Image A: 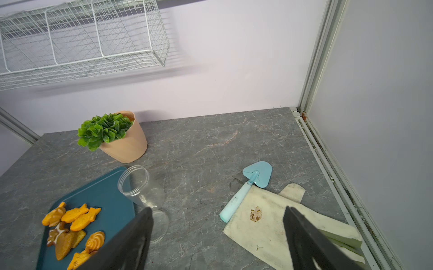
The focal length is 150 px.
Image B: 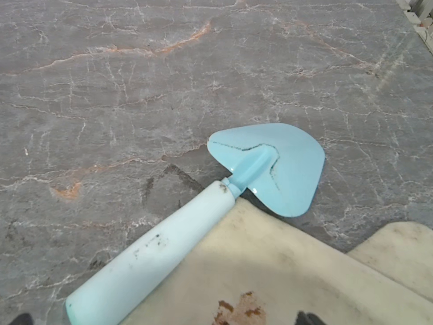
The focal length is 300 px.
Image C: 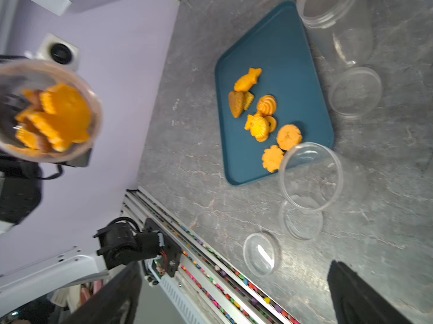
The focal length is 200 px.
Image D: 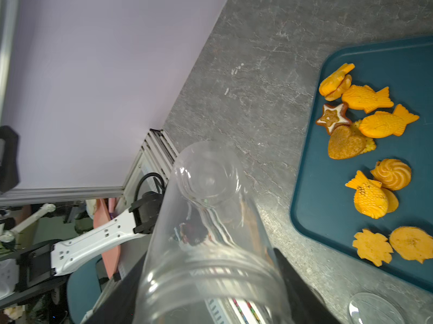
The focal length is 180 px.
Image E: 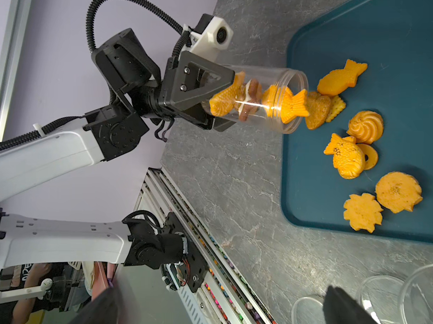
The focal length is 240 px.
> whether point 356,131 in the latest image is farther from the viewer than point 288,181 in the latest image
no
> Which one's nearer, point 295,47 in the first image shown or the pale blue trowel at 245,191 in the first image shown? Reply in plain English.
Pretty sure it's the pale blue trowel at 245,191 in the first image shown.
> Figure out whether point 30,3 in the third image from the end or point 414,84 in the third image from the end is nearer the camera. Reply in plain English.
point 414,84 in the third image from the end
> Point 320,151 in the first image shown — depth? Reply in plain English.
Somewhere near 471 millimetres.
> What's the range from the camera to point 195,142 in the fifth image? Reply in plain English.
It's about 611 millimetres away.
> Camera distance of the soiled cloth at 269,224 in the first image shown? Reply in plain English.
It's roughly 348 millimetres from the lens.
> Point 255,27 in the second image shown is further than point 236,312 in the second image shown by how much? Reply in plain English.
Point 255,27 in the second image shown sits 175 millimetres further back.
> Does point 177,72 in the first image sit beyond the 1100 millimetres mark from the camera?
no
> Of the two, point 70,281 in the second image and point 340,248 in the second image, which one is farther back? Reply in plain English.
Point 340,248 in the second image lies farther out.
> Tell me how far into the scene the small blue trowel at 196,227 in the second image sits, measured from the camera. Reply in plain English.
I'd estimate 164 millimetres.
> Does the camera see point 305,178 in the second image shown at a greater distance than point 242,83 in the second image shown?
no
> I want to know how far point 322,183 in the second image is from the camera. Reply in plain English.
Point 322,183 in the second image sits about 222 millimetres away.
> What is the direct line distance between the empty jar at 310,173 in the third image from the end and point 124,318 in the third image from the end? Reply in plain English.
284 millimetres
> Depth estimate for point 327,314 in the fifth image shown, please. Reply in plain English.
Somewhere near 90 millimetres.
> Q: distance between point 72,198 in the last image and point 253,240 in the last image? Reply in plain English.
Somewhere around 562 millimetres.
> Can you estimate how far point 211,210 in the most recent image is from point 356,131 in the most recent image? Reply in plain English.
Looks like 319 millimetres.
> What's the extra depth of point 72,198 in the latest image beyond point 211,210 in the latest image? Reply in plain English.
Estimated 181 millimetres.
